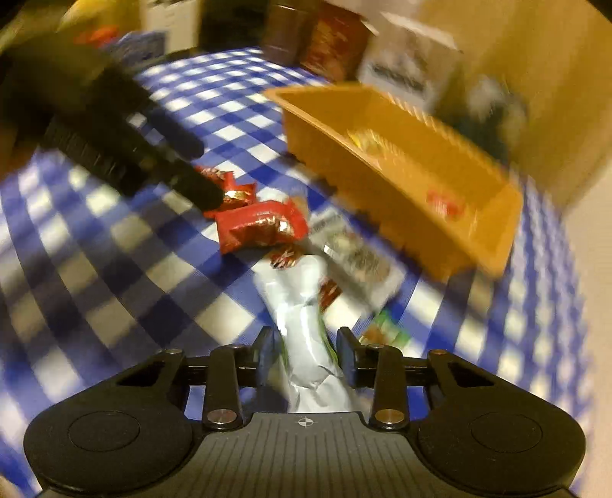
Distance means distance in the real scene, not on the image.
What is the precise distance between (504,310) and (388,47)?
0.444 metres

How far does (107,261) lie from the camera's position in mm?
166

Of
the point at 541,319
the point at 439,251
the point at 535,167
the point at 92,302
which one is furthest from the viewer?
the point at 535,167

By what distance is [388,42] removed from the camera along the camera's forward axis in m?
0.365

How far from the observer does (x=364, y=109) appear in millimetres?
365

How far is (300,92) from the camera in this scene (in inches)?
10.75

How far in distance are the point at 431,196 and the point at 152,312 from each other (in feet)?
0.908

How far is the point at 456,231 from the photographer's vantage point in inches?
7.08

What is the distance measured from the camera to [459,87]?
44.7 centimetres

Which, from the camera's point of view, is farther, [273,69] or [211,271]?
[273,69]

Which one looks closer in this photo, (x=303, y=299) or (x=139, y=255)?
(x=303, y=299)

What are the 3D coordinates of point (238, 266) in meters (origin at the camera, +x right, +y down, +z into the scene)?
(-0.046, 0.001, 0.192)

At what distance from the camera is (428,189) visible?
333 millimetres

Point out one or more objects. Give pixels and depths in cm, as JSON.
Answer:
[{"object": "white packet", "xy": [302, 326], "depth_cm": 13.7}]

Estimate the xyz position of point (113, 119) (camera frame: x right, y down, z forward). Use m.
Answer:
(-0.072, -0.055, 0.079)

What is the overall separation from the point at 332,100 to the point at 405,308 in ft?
0.863

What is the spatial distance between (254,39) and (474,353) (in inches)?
37.46

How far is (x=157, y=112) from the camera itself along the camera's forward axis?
14.6 cm
